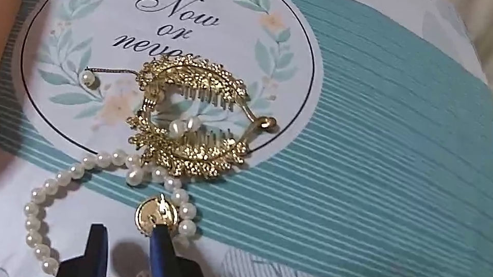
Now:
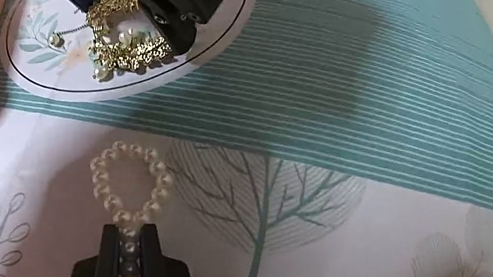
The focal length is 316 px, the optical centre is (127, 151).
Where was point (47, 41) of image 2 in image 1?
[77, 76]
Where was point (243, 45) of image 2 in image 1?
[307, 141]
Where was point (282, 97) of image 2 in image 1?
[337, 211]
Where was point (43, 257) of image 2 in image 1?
out of view
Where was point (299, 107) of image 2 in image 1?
[351, 224]
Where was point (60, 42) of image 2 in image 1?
[95, 84]
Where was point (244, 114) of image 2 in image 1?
[302, 226]
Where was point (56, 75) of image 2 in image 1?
[89, 130]
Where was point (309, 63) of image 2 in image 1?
[365, 174]
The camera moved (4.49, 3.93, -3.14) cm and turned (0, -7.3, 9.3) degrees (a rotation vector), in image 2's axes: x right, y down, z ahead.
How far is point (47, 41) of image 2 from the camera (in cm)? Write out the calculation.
Match in image 1: (77, 76)
Lens distortion: too large to triangulate
Depth by eye: about 21.5 cm
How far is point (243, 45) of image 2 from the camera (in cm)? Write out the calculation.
Match in image 1: (307, 141)
Lens distortion: too large to triangulate
Depth by eye: about 16.7 cm
